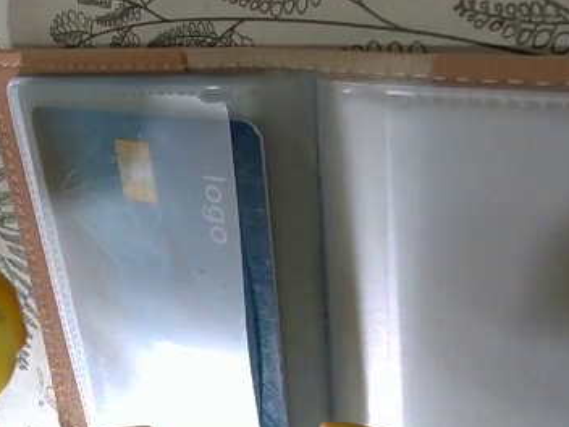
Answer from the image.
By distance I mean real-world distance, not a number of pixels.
**Question:** How far does the spot at x=366, y=308 sit from the spot at x=133, y=338?
**Answer:** About 5.0 cm.

**Question:** Can you tell how far the spot at x=366, y=308 is from the camera?
**Answer:** About 10.3 cm.

**Question:** How far is the spot at x=42, y=80 to the spot at x=265, y=363?
**Answer:** About 6.9 cm.

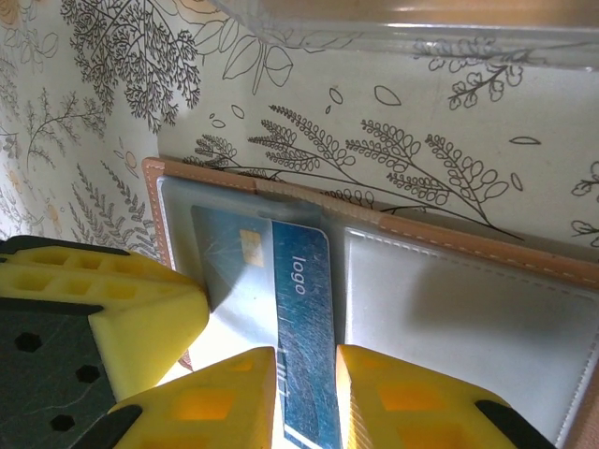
**Question:** How far does the spot at x=581, y=91 sit from the spot at x=376, y=373?
**Answer:** About 6.3 cm.

**Question:** Can you tell how far the spot at x=581, y=91 is from the camera?
**Answer:** About 6.1 cm.

**Question:** How far is the spot at x=472, y=264 to the spot at x=539, y=95?
**Answer:** About 3.5 cm.

